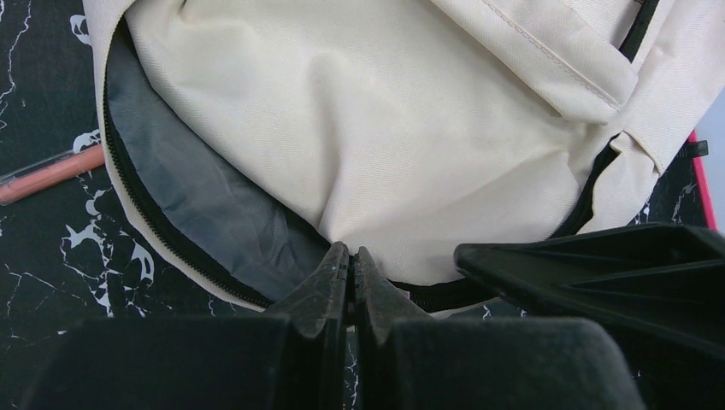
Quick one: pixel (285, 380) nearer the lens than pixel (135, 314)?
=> Yes.
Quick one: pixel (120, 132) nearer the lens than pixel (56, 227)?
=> Yes.
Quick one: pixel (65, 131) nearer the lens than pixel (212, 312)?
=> Yes.
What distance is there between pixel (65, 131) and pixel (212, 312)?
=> About 5.7in.
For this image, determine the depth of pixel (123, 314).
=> About 9.4in.
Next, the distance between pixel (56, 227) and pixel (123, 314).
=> About 2.7in.
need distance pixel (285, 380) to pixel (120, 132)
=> About 6.7in.
